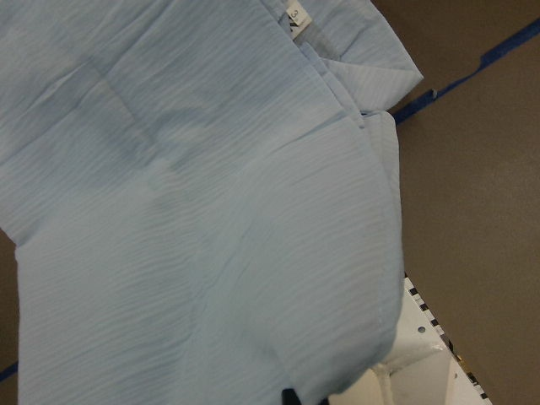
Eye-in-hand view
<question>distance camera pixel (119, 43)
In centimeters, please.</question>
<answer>~33.4 centimeters</answer>
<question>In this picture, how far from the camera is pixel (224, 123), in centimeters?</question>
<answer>~33.9 centimeters</answer>
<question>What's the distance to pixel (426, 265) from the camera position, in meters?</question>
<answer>~0.358 meters</answer>
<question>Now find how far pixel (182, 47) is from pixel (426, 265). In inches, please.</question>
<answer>~11.4 inches</answer>
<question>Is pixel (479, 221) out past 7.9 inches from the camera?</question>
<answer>yes</answer>
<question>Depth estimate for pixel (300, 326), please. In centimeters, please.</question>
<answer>~15.1 centimeters</answer>
